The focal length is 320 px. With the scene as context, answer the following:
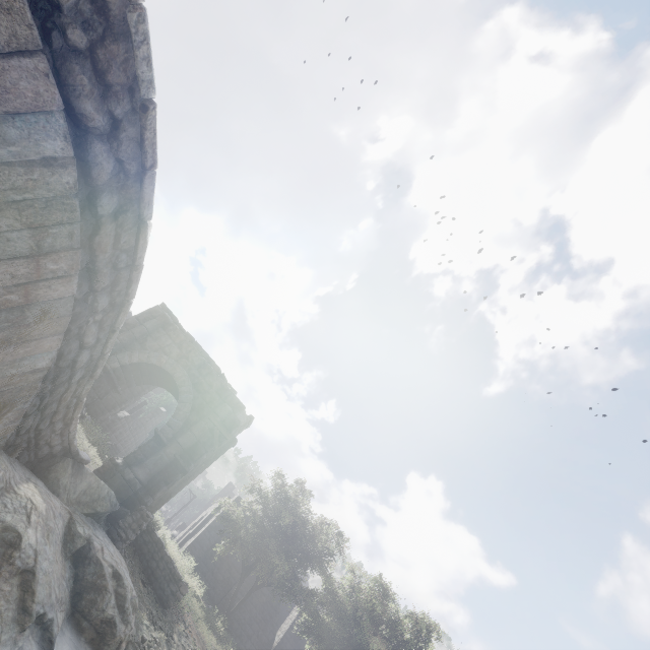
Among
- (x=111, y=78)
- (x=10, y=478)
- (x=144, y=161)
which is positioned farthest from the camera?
(x=10, y=478)

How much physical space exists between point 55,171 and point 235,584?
31.6 meters

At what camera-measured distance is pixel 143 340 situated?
51.2ft

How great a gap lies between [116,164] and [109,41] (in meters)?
1.01

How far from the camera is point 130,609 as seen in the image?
24.5ft

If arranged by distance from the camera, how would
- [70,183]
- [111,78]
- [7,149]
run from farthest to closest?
1. [70,183]
2. [111,78]
3. [7,149]

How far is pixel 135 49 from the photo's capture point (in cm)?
249

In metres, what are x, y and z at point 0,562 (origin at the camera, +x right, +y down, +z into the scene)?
(-4.77, 3.49, 4.78)

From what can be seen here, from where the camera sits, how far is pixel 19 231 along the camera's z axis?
9.64 feet

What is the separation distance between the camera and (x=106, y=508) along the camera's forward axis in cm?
839

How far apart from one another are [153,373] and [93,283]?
524 inches

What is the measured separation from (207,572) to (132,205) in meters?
30.5

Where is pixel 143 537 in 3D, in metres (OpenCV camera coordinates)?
(-6.73, 7.90, 12.07)

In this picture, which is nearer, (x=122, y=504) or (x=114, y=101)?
(x=114, y=101)

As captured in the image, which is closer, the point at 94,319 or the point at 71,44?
the point at 71,44

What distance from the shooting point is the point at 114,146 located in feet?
9.75

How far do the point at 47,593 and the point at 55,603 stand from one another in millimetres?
503

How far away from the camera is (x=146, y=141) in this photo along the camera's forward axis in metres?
3.10

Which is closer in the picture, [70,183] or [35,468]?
[70,183]

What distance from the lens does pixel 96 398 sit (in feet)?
51.0

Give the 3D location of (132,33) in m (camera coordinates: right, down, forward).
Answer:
(-1.42, -2.16, 2.40)

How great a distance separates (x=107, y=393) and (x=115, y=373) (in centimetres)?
188

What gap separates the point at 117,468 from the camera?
12.5m
